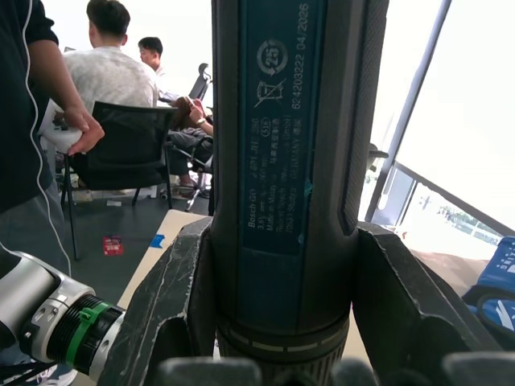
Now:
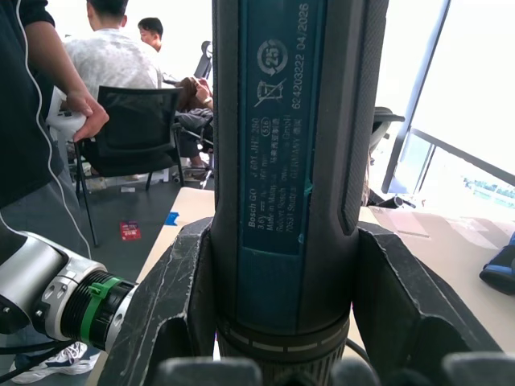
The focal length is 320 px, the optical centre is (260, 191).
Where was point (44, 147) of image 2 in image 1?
[35, 162]
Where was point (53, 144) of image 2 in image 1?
[43, 156]
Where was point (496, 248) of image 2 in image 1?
[466, 287]
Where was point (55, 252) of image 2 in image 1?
[47, 274]
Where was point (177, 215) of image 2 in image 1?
[163, 237]
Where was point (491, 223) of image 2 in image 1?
[463, 261]
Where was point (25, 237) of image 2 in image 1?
[19, 258]
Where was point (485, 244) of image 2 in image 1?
[457, 282]
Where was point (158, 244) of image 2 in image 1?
[143, 263]
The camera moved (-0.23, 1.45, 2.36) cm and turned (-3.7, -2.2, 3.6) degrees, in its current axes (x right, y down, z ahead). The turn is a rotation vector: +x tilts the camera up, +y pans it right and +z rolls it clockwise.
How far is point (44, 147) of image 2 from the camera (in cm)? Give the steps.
Same point in image 1: (35, 162)
Lens distortion: small
With the camera's turn undone = (35, 162) rotated by (3.7, 2.2, -3.6) degrees = (50, 156)
Parallax in y = 156 − 147 = 9 px, too small to triangulate
Estimated depth ≈ 67.8 cm
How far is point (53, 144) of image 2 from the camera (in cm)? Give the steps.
Same point in image 1: (43, 156)
Lens distortion: small
With the camera's turn undone = (43, 156) rotated by (3.7, 2.2, -3.6) degrees = (57, 149)
Parallax in y = 149 − 144 = 5 px, too small to triangulate
Estimated depth ≈ 71.4 cm
